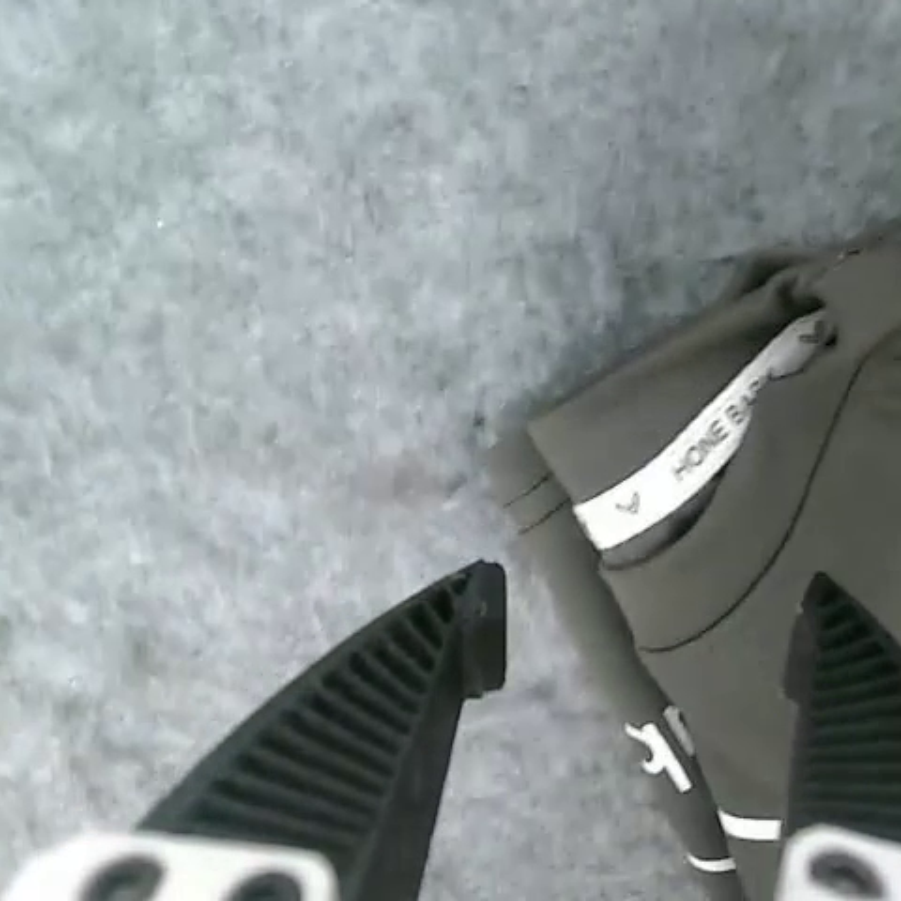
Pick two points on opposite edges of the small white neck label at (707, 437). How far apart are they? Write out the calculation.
Physical size: about 5.5 cm
Edges: (590, 537), (827, 338)
Size in pixels = sqrt((827 - 590)^2 + (537 - 338)^2) = 309 px
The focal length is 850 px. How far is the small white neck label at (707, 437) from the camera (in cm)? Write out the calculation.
Distance from the camera = focal length * physical size / size in pixels = 850 * 5.5 / 309 = 15.1 cm
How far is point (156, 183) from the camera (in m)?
0.16
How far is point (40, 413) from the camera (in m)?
0.18
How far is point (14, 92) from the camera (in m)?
0.16
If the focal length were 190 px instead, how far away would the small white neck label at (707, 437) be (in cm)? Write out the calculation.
Distance from the camera = focal length * physical size / size in pixels = 190 * 5.5 / 309 = 3.4 cm
